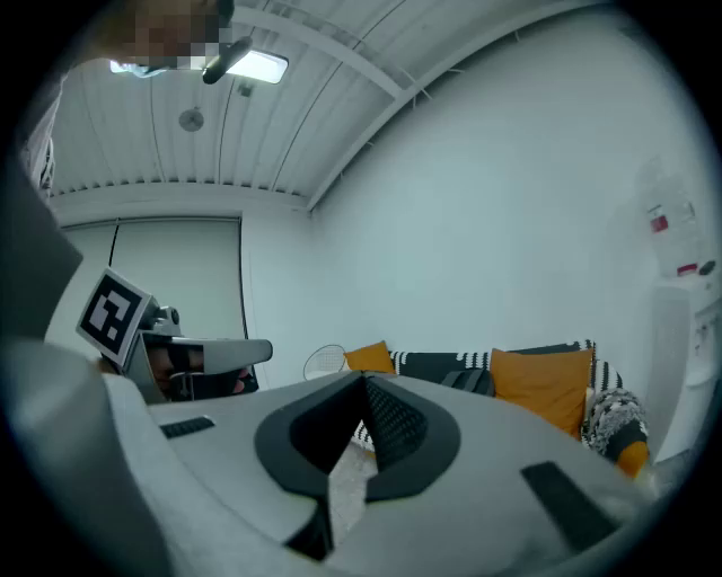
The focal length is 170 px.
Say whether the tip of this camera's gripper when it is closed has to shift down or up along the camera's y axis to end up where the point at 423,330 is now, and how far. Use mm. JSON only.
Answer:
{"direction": "down", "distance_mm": 293}

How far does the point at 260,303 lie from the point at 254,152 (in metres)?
1.73

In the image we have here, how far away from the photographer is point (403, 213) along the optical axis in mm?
1345

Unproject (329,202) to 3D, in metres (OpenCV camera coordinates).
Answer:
(-0.442, -1.151, 2.182)

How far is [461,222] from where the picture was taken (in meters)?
1.00

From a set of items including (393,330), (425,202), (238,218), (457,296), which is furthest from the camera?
(238,218)

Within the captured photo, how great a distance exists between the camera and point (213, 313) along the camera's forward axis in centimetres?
158.5

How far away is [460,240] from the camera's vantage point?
1022 millimetres

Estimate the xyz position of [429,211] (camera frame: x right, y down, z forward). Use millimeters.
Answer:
(505, -564, 1176)

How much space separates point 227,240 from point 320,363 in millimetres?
2001

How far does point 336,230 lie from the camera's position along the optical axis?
2075 mm

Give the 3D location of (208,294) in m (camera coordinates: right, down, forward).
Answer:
(-1.795, 0.103, 1.587)

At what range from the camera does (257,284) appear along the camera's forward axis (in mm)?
1826

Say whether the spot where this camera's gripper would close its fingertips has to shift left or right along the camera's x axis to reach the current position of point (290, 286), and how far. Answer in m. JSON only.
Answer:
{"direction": "left", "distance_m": 0.898}

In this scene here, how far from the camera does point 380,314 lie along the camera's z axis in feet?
5.18

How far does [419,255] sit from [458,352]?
0.76m

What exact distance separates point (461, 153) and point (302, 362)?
2570mm

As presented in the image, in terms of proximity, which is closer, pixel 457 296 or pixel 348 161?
pixel 457 296

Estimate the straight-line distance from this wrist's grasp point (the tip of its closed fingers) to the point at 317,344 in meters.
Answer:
2.18

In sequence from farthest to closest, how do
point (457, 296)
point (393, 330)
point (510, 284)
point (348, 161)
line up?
point (348, 161)
point (393, 330)
point (457, 296)
point (510, 284)

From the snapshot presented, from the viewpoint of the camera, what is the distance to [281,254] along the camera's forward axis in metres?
2.08

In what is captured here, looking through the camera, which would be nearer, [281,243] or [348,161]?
[348,161]

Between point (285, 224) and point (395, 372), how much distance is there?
2253mm

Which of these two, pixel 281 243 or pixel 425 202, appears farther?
pixel 281 243

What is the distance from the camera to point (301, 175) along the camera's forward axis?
6.420 feet

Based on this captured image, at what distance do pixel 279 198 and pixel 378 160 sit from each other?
1.49 meters

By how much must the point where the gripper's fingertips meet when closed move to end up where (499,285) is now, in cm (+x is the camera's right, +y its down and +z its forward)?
(82.0, -5.4, 74.6)
